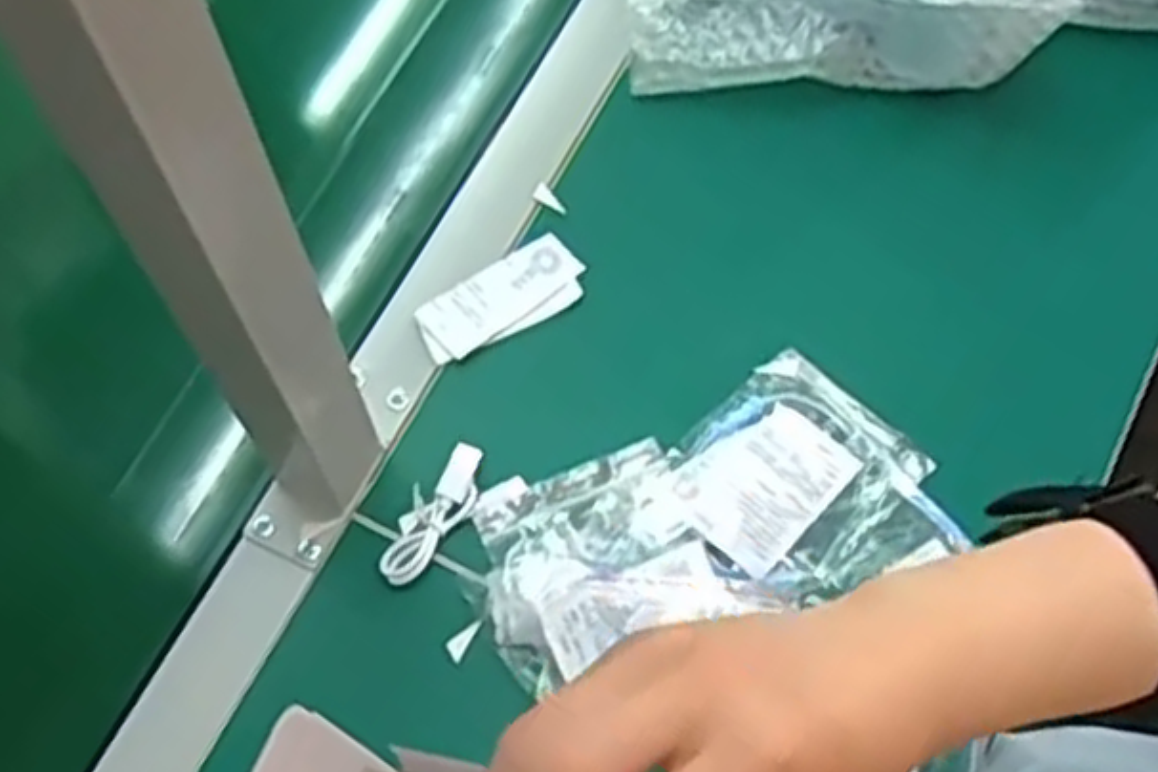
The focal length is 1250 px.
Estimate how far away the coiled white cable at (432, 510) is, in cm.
58.0
